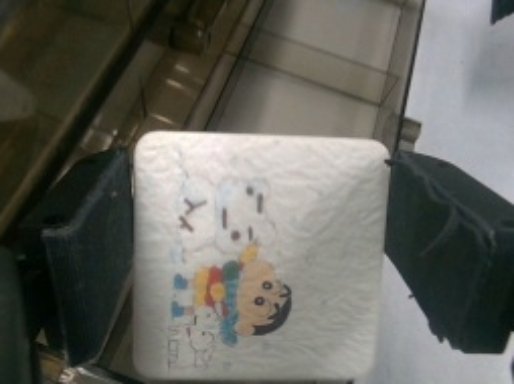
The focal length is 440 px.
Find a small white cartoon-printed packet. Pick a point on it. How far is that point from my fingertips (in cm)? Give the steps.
Where the fingertips would meet: pixel (250, 203), depth ≈ 10.8 cm
Small white cartoon-printed packet: pixel (262, 205), depth ≈ 8.9 cm
Ahead = object depth − fingertip depth = 8.9 − 10.8 = -1.9 cm
Right of the fingertips ≈ 0.2 cm
Down from the fingertips ≈ 0.1 cm
Straight-line distance = √(ahead² + right² + down²) = √((-1.9)² + 0.2² + 0.1²) = 1.9 cm
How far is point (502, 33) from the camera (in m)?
0.23
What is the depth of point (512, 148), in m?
0.20
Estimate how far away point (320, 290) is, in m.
0.09
